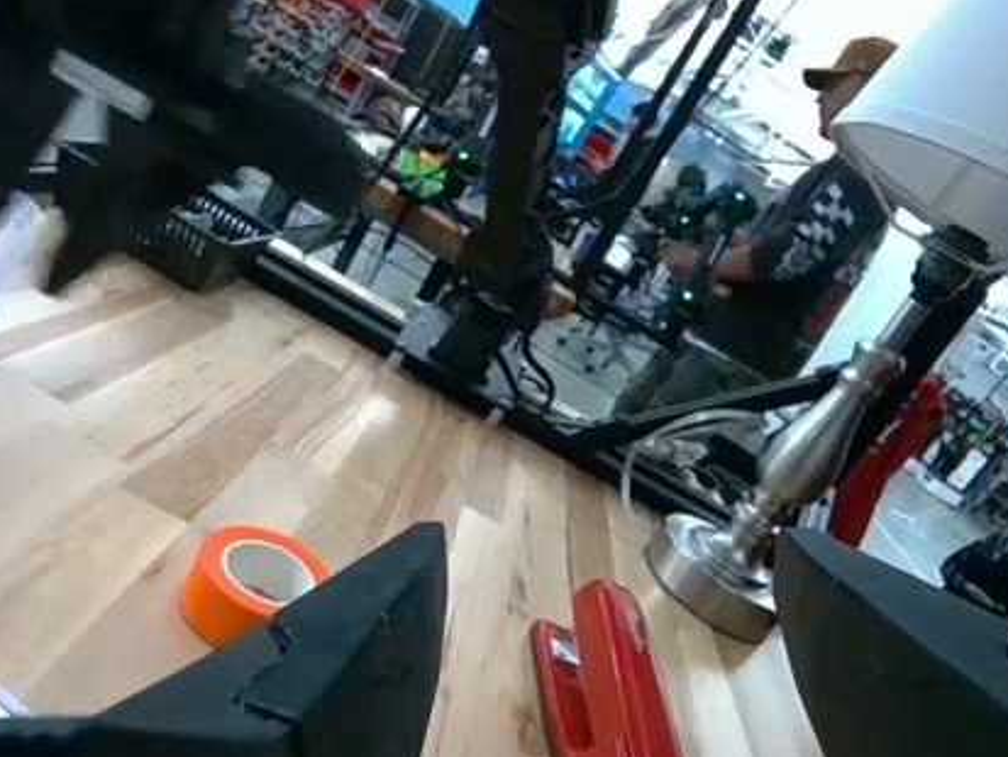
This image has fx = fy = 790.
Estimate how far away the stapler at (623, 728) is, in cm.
40.1
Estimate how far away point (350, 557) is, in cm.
44.8
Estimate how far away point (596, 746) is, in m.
0.37
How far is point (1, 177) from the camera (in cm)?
27.8
